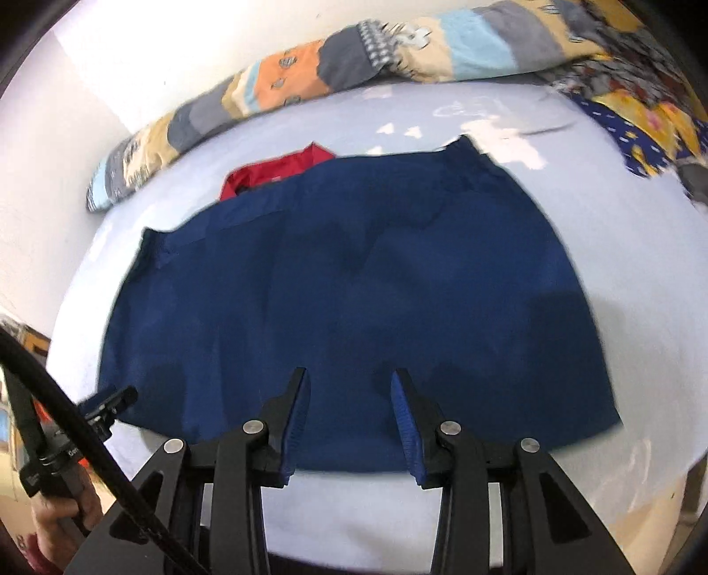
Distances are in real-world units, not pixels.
A straight line from the spot at (226,280) to the spot at (517,160) would be 357 millimeters long.
The range from the camera to the spot at (517,160) is 247 millimeters.
Measured from the camera, the farther of the spot at (412,128) and the spot at (257,344) is the spot at (412,128).
The camera sees the spot at (387,247) at a depth of 225 millimeters.
In this image, the depth of the spot at (513,328) is roughly 168 millimeters.
